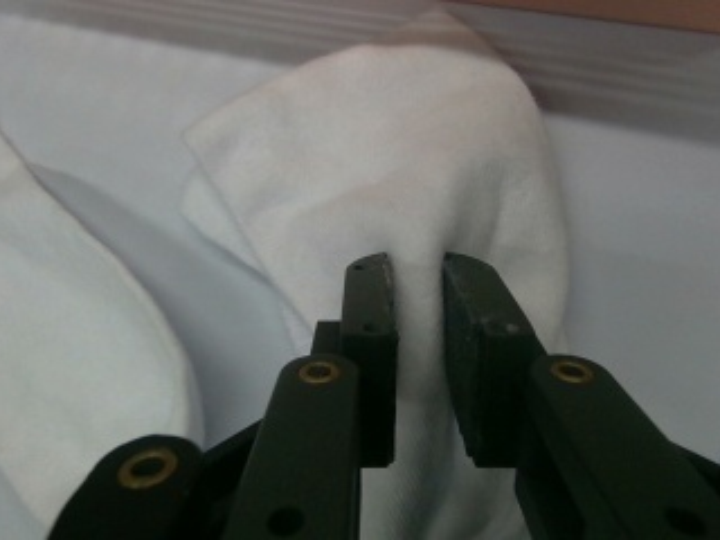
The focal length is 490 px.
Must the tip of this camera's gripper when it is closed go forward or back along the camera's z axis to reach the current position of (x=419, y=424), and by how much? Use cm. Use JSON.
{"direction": "back", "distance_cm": 1.9}

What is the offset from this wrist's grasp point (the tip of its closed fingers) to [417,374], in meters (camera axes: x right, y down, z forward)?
(-0.002, 0.014, -0.017)

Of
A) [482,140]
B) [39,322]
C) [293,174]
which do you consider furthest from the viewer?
[39,322]

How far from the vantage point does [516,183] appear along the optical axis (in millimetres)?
105

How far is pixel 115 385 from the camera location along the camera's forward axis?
14.9cm

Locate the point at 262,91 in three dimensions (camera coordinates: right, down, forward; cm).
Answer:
(-2.7, -5.0, 13.9)

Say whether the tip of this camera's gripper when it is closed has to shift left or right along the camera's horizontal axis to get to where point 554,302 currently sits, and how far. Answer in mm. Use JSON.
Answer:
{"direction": "right", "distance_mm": 31}

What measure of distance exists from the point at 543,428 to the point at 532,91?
0.103 meters

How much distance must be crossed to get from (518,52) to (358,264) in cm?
8.6

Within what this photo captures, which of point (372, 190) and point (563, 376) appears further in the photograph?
point (372, 190)

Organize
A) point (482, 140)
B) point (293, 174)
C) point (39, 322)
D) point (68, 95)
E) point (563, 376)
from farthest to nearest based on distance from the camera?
point (68, 95) > point (39, 322) > point (293, 174) > point (482, 140) > point (563, 376)

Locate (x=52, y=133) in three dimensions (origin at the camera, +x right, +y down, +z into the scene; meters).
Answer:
(-0.114, -0.051, 0.184)

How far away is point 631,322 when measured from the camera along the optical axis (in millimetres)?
113

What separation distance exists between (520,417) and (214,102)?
14.1cm

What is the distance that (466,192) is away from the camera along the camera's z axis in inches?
4.04

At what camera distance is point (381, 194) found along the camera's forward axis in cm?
11.0

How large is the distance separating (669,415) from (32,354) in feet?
0.602

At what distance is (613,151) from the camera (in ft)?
0.406

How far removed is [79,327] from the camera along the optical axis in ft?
0.520

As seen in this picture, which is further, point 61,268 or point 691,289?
point 61,268

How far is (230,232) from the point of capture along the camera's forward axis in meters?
0.141

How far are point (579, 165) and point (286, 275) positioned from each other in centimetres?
8.0

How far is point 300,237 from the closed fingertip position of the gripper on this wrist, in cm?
3.1

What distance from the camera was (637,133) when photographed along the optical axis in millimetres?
123

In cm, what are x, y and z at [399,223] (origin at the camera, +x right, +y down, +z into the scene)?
(0.8, -1.0, 10.2)

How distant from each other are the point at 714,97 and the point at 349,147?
93 mm
